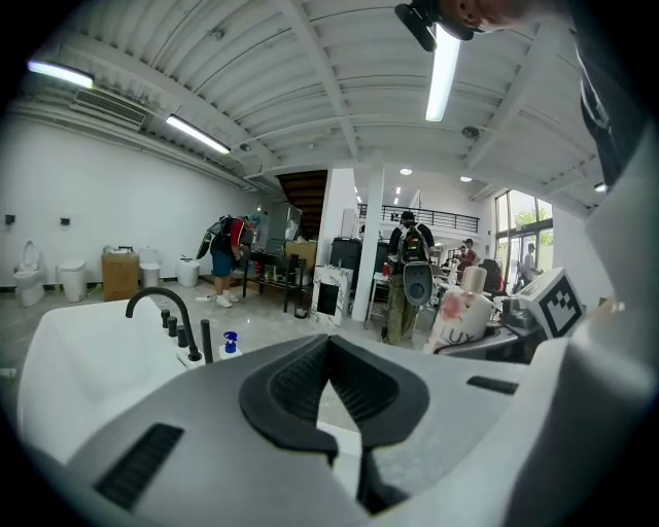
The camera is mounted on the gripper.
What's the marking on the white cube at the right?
black and white fiducial-style square

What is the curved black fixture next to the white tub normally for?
running water into the tub

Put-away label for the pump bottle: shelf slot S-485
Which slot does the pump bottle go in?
S-485

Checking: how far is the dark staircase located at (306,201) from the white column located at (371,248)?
2.43m.

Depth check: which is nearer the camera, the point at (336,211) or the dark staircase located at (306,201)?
The point at (336,211).

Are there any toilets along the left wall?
yes, there are

